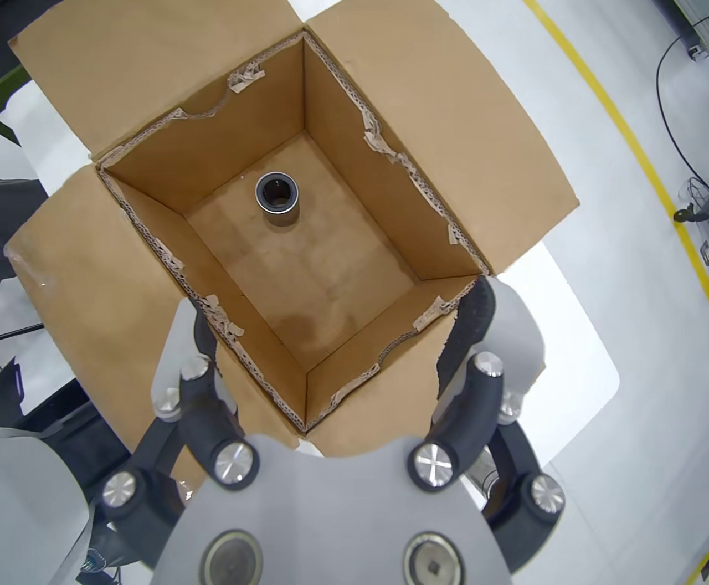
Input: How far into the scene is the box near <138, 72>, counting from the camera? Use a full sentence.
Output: The camera sees the box near <138, 72> at a depth of 8.2 in.
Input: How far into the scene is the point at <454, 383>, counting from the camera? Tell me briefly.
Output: The point at <454, 383> is at a depth of 3.0 in.
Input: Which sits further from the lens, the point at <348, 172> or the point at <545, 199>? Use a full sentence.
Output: Given the point at <545, 199> and the point at <348, 172>, the farther one from the lens is the point at <348, 172>.
